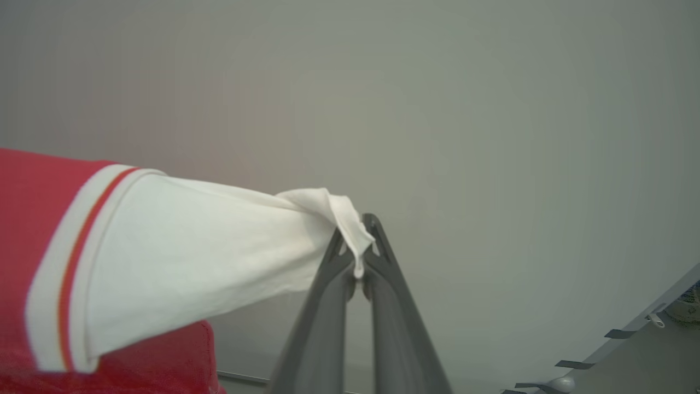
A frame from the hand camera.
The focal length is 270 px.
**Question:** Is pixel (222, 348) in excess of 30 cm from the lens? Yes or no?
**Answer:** Yes.

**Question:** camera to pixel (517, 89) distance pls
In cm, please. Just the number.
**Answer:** 20.8

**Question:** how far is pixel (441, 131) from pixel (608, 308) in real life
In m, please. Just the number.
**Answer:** 0.353

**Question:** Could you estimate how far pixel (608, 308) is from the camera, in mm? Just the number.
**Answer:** 340

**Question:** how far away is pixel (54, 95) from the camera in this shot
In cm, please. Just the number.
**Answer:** 22.0

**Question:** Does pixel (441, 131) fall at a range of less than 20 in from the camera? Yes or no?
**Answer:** Yes.

